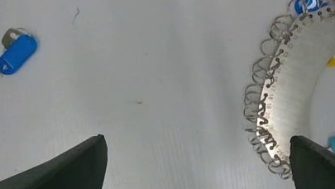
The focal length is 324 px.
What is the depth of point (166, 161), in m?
0.33
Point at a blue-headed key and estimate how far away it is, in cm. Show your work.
Position in the image: (16, 54)
Endpoints: (13, 73), (22, 29)
Span in pixels = √((22 - 13)² + (73 - 29)²) = 45 px
True span ≈ 4.7 cm
Distance = focal length · true span / span in pixels = 324 · 4.7 / 45 = 33.8 cm
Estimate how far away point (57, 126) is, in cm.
32.9
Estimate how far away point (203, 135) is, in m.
0.33
